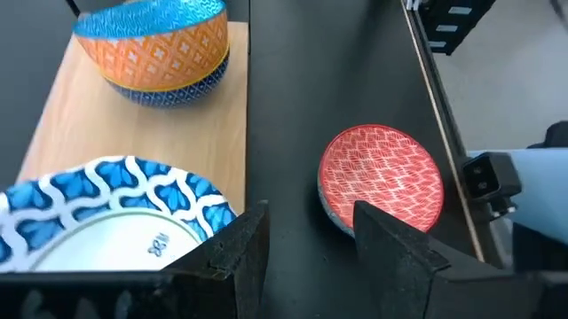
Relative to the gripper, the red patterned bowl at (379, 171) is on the right.
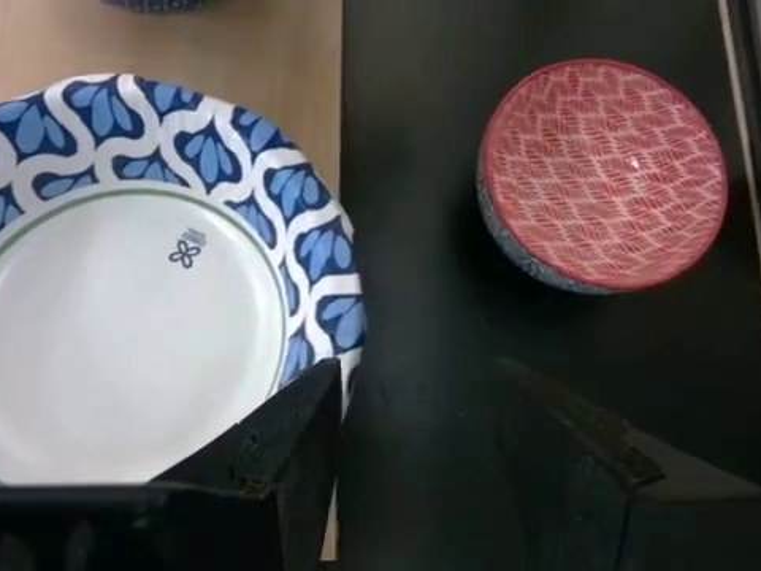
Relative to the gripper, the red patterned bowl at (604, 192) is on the right.
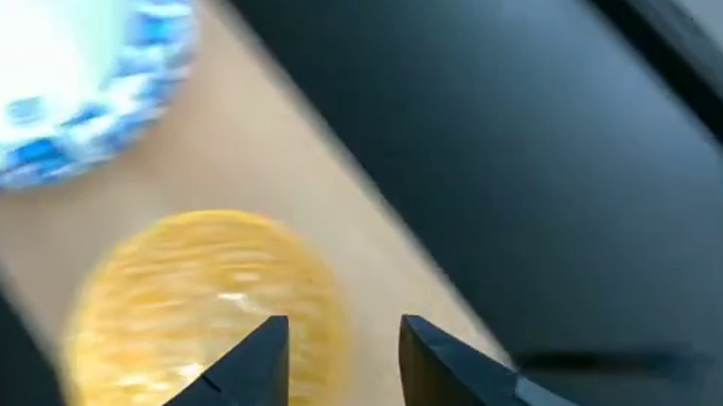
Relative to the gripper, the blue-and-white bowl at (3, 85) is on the left.
